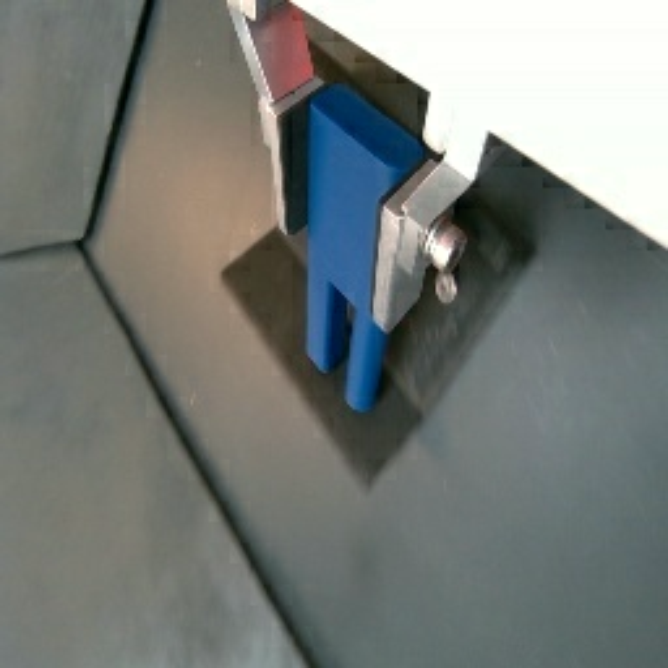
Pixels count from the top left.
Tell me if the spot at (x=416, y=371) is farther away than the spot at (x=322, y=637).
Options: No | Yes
No

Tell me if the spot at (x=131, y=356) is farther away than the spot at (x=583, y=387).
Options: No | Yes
Yes

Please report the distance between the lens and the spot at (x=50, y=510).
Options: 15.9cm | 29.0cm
29.0cm

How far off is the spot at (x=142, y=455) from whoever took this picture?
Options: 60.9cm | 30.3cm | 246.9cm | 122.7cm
30.3cm

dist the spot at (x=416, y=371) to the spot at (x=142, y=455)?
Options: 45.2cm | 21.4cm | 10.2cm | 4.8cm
21.4cm

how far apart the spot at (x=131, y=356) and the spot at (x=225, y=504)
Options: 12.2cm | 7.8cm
12.2cm

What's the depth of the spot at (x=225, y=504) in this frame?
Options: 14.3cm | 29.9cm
29.9cm

